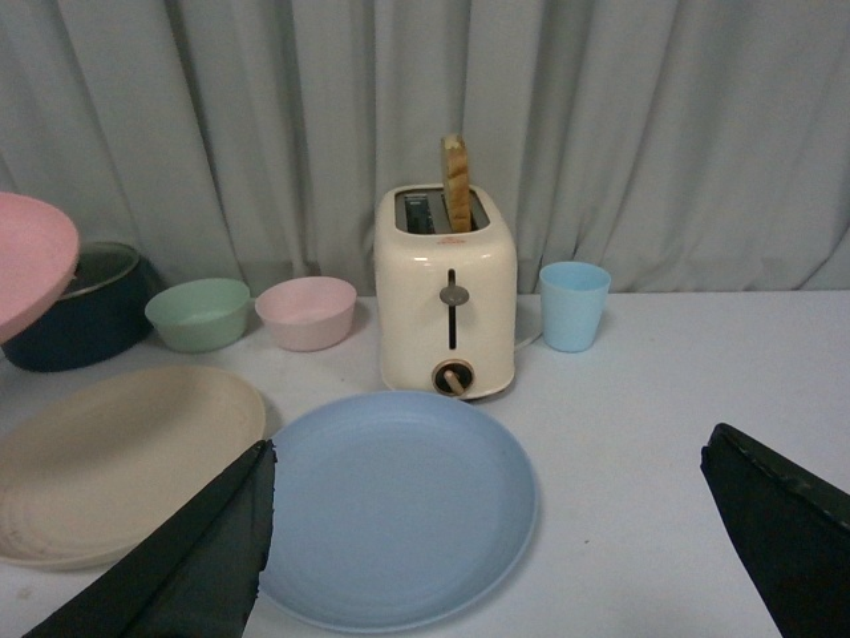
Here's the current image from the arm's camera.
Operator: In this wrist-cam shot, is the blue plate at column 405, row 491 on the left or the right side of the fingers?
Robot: Easy: left.
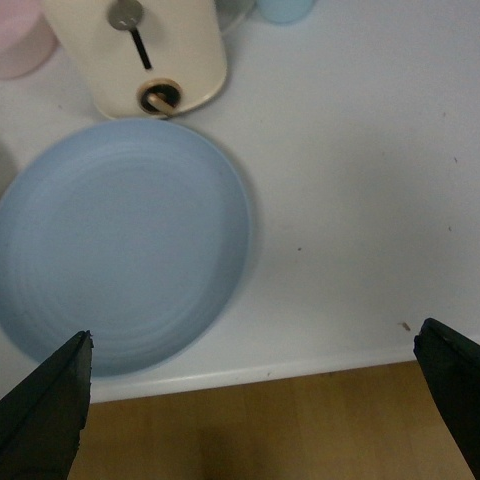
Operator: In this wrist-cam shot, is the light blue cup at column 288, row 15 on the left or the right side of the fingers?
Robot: Easy: right.
